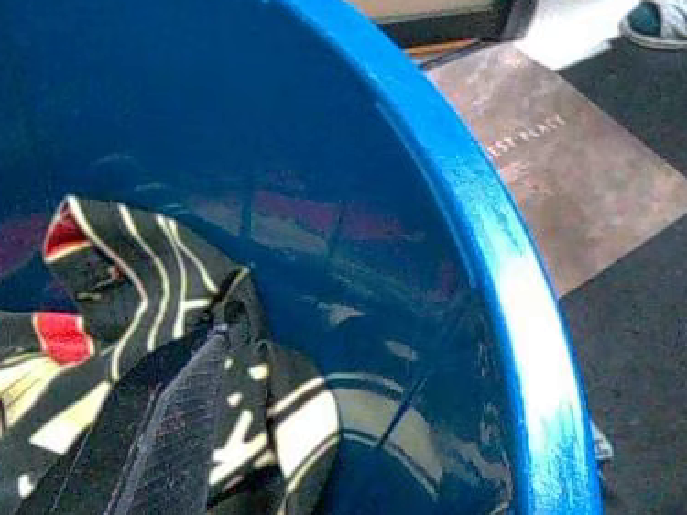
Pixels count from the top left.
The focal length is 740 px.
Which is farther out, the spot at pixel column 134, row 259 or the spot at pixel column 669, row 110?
the spot at pixel column 669, row 110
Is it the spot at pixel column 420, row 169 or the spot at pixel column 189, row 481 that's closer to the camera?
the spot at pixel column 189, row 481
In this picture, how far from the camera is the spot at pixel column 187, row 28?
0.197 meters
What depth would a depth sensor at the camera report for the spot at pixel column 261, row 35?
0.183 meters
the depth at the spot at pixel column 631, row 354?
0.758 meters
